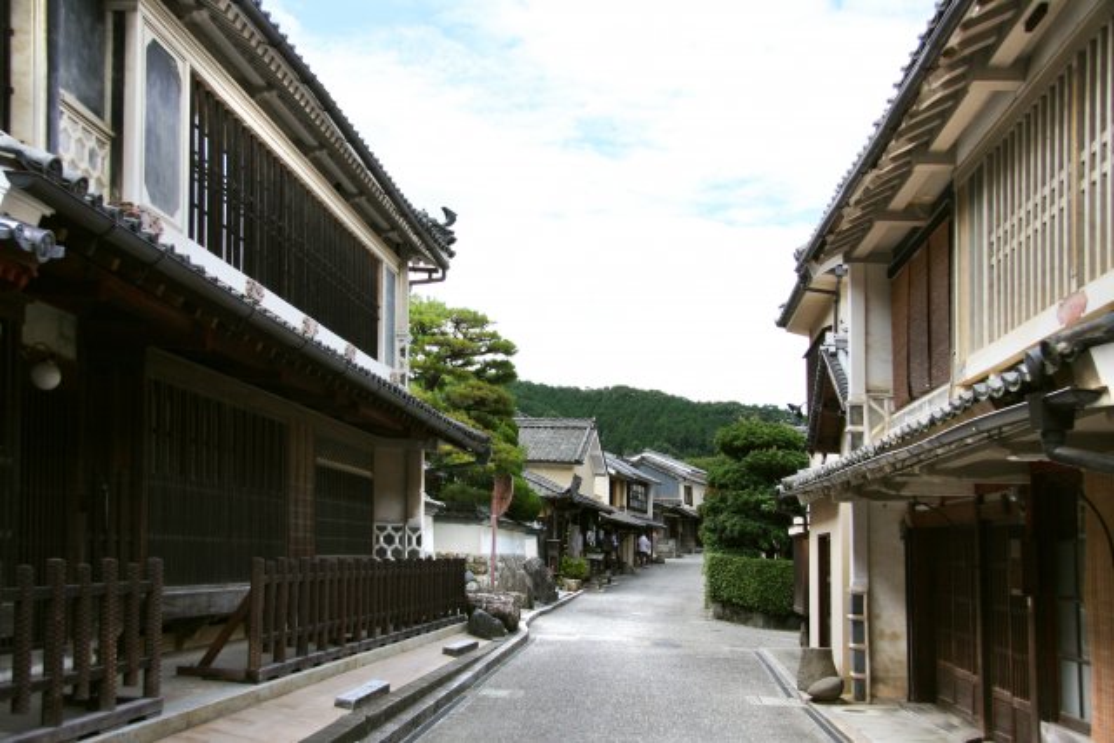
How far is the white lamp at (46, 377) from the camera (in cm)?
939.1
